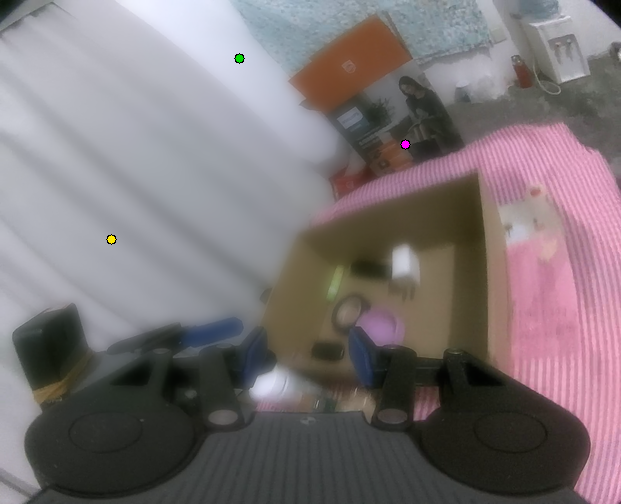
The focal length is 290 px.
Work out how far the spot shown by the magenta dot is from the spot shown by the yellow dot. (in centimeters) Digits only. 128.0
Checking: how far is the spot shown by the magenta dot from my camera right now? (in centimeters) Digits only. 109.0
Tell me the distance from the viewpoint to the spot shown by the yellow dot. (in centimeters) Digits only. 99.6
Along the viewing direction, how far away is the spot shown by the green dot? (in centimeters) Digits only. 127.8
